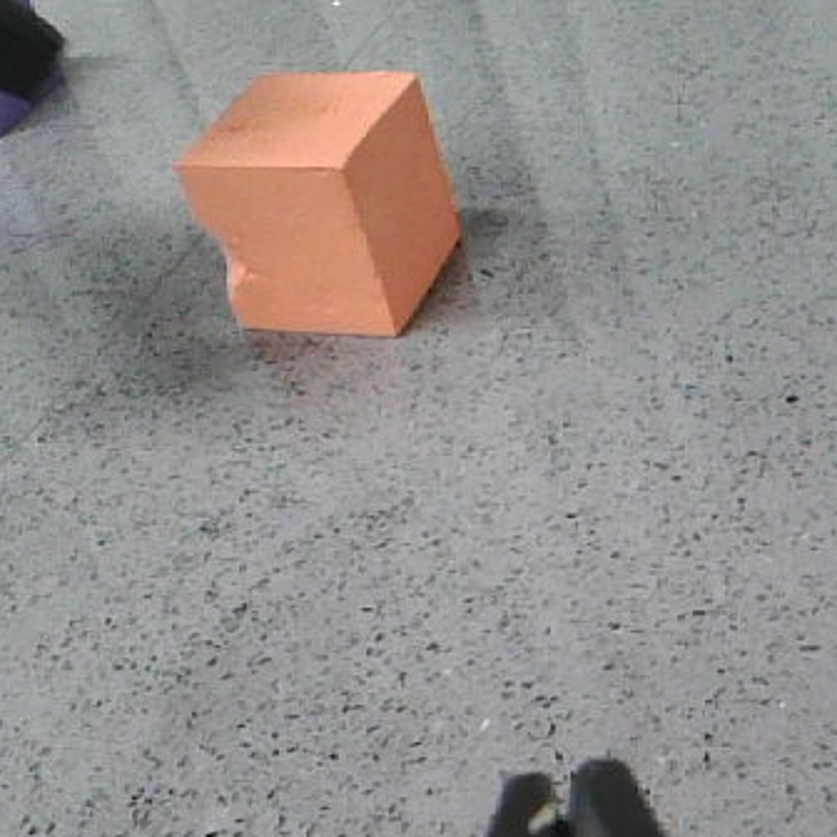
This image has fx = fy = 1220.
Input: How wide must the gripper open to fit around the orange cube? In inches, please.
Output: ~3.1 inches
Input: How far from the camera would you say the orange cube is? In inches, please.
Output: ~14.2 inches
